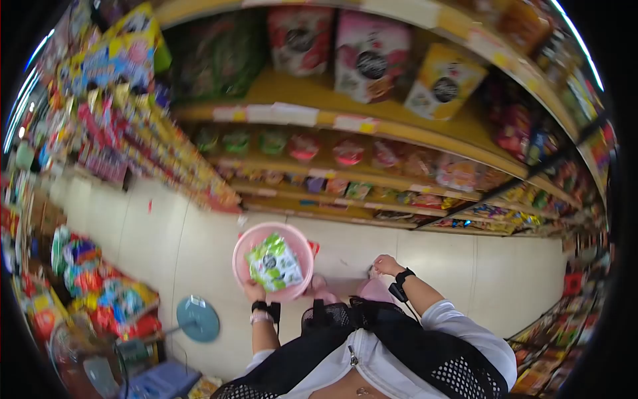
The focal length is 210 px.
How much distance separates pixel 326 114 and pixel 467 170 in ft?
1.784

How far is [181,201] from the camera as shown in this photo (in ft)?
4.265

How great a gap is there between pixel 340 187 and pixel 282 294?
508mm

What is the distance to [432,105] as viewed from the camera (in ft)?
1.192

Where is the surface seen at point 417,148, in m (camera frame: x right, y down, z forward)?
(0.351, -0.162, 0.603)

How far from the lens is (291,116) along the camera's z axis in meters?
0.418

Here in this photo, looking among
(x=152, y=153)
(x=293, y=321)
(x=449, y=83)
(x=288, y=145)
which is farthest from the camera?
(x=293, y=321)

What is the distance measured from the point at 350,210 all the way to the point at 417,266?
677mm

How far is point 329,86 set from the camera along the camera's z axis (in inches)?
16.18

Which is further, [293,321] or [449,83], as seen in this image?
[293,321]

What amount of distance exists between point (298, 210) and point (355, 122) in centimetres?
88.3

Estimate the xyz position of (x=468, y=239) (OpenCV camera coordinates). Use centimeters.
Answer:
(122.6, 32.7, 123.2)

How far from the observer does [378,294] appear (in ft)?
2.131

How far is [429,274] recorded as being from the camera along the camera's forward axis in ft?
4.023

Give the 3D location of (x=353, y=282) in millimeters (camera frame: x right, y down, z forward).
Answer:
(246, 501, 1119)

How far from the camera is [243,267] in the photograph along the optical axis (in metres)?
0.782

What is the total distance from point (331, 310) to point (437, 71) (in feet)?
2.056

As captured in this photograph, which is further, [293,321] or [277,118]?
[293,321]

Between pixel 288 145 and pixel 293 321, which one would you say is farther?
pixel 293 321

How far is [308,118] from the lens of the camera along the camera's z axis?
41.7cm

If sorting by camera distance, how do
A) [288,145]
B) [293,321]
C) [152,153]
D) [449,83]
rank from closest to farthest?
[449,83] → [152,153] → [288,145] → [293,321]

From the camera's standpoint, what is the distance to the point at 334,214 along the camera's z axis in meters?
1.222

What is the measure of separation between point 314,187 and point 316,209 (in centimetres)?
34.2
